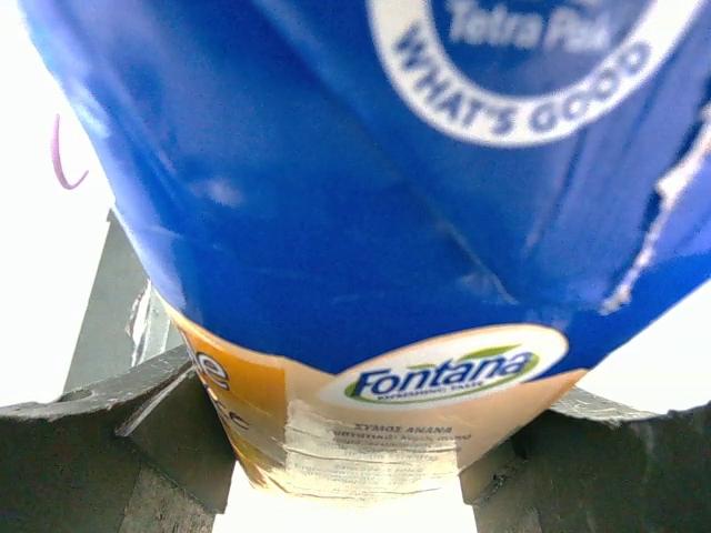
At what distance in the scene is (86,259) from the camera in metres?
0.429

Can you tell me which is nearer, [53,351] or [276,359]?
[276,359]

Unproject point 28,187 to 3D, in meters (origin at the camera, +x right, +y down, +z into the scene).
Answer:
(-0.366, -0.084, 0.471)

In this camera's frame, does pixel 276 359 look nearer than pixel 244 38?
No

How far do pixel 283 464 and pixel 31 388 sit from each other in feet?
1.256

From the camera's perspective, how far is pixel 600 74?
1.59 inches

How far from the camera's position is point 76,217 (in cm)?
45.8

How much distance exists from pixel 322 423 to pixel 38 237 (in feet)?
1.649

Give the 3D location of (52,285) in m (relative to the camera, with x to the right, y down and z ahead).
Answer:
(-0.298, 0.021, 0.414)

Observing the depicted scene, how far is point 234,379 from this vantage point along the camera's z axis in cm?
6.6

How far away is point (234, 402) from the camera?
74 millimetres

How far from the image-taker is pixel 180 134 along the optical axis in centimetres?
4.2

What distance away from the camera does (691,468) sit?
0.099 ft

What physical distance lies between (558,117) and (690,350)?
0.424 metres

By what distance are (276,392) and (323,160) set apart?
3.8cm

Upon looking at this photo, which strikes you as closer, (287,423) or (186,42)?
(186,42)

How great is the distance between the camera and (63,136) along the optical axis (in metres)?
0.503

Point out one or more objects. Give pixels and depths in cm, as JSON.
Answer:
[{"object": "carton", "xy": [367, 278], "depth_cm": 5.0}]
